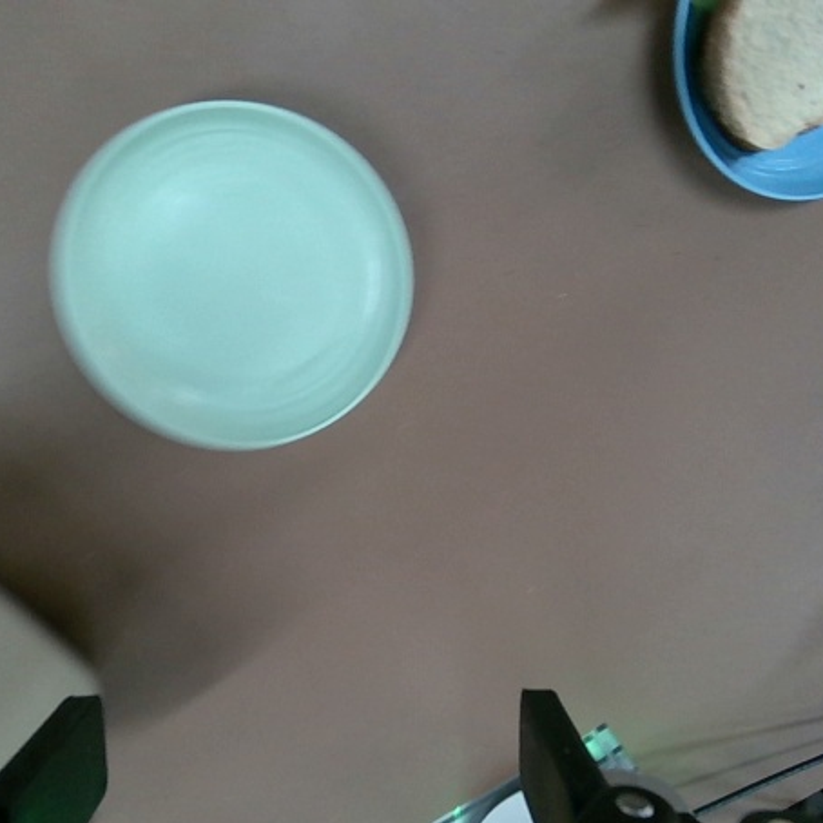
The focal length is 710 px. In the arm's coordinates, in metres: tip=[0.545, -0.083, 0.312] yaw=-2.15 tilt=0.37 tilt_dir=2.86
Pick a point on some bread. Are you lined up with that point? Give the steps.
Bread: at (787, 64)
Going straight down, the gripper lands at: (287, 337)
Offset right in the image ~ 0.293 m
Offset up in the image ~ 0.148 m
Image right, in the arm's axes = (cos(yaw), sin(yaw)) = (cos(-2.15), sin(-2.15)) = (-0.547, -0.837)
Image up, in the arm's axes = (-sin(yaw), cos(yaw)) = (0.837, -0.547)
Move = offset right * image right + offset up * image up = 0.293 * (-0.547, -0.837) + 0.148 * (0.837, -0.547) = (-0.036, -0.326) m
Target = tip + move = (0.545, -0.083) + (-0.036, -0.326) = (0.509, -0.409) m
Distance to move = sqrt((-0.036)**2 + (-0.326)**2) = 0.328 m
Lined up (within 0.02 m)? 0.328 >= 0.02, so no
